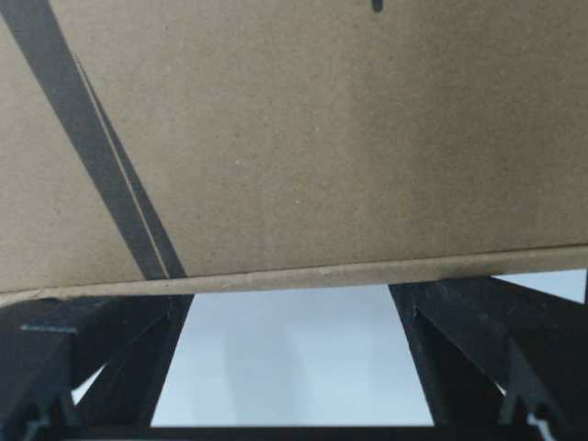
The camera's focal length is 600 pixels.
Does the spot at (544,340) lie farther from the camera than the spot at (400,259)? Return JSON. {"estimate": false}
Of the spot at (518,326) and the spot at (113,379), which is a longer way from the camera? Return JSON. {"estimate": "spot at (113,379)"}
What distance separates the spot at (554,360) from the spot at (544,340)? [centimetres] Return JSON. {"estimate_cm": 0.5}
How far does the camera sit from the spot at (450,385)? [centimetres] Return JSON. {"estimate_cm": 12.4}
